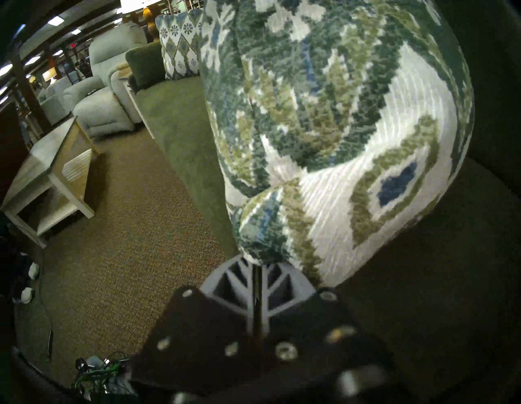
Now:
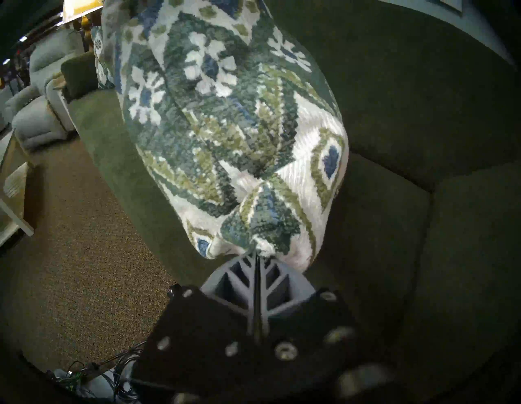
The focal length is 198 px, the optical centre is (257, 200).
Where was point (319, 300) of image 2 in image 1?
on the gripper
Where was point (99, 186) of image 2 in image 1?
[164, 176]
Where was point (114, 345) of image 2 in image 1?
hidden
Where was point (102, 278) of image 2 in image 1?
[159, 265]
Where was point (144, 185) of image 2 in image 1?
[217, 173]
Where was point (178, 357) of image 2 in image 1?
on the gripper
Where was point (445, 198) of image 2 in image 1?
out of view
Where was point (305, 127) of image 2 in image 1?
moved
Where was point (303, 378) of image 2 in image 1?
on the gripper
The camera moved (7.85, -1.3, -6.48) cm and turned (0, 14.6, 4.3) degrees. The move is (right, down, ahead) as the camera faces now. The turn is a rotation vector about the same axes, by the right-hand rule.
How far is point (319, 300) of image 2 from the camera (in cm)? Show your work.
Match in image 1: it moves with the camera, so can't triangulate
Depth ~ 7.3 cm
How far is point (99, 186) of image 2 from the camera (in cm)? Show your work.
Match in image 1: (164, 176)
Lens distortion: too large to triangulate
Depth ~ 124.1 cm
